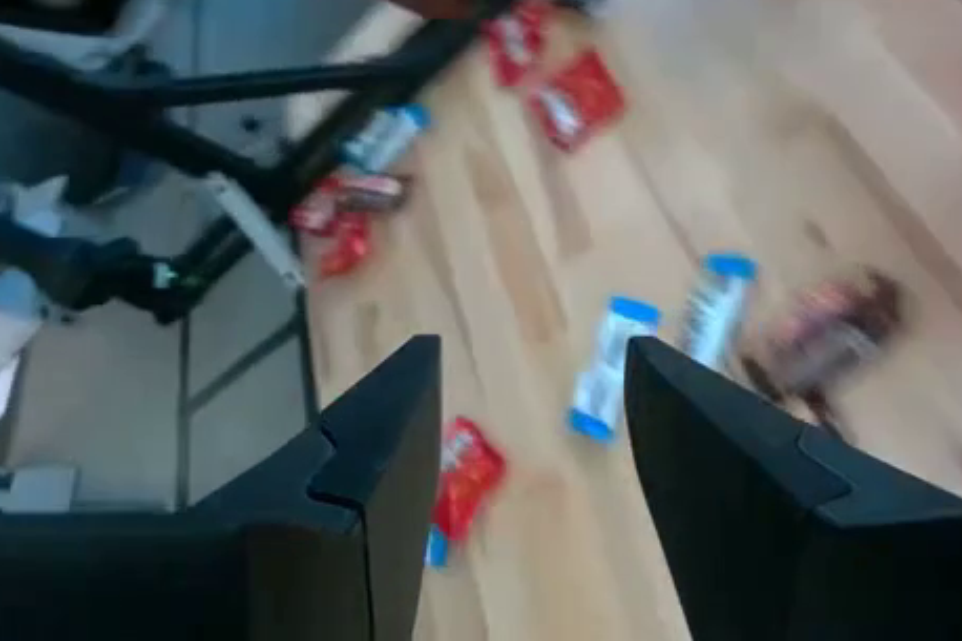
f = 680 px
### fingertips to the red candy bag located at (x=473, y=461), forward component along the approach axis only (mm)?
312 millimeters

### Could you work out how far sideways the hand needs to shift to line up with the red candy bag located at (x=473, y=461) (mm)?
Left by 20 millimeters

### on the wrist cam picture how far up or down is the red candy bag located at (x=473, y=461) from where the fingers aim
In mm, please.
Down by 253 millimeters

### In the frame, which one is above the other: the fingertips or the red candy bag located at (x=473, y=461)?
The fingertips

